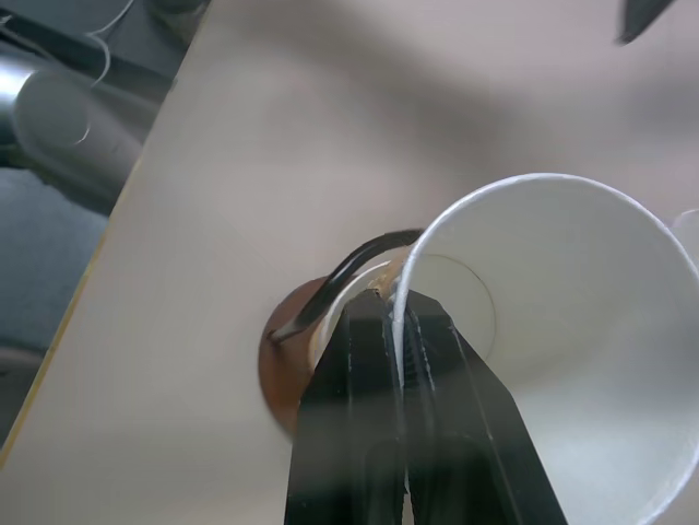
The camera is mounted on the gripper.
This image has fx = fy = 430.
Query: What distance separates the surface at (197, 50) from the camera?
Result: ~28.9 cm.
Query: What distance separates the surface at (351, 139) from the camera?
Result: ~30.7 cm.
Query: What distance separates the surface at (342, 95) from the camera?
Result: ~31.3 cm.
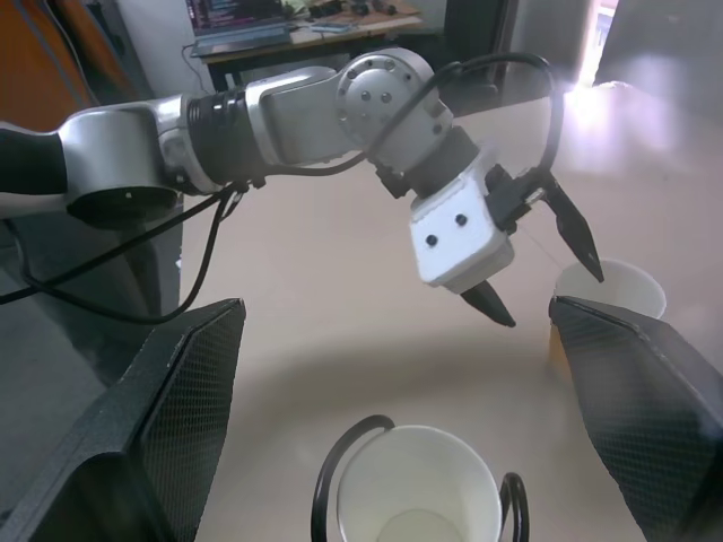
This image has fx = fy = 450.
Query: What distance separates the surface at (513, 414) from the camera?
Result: ~34.6 cm.
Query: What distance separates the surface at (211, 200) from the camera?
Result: ~32.2 cm.
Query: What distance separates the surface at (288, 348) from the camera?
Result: ~41.3 cm.
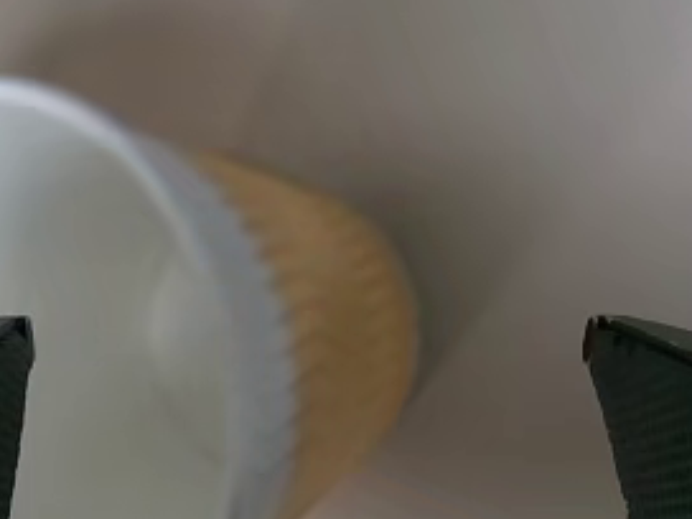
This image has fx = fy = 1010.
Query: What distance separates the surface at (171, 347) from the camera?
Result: ~19.1 cm.
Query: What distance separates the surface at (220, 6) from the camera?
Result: ~19.4 cm.
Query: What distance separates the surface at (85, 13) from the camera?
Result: ~20.7 cm.
